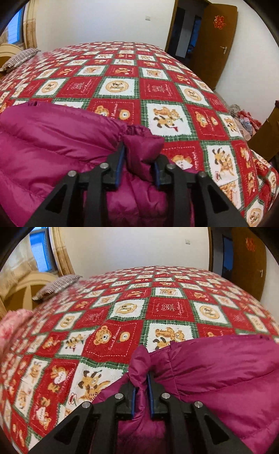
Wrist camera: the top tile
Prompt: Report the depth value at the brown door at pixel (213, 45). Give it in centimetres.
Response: Roughly 117.8 cm.

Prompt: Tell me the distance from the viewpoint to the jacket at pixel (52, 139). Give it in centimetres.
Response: Maybe 9.7 cm.

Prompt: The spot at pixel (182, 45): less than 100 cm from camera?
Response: no

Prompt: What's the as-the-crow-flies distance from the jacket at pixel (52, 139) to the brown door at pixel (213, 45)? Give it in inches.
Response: It's about 89.4 in.

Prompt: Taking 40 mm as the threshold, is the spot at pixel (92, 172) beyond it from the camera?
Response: yes

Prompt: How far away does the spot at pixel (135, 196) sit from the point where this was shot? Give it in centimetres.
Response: It's roughly 7.2 cm from the lens.

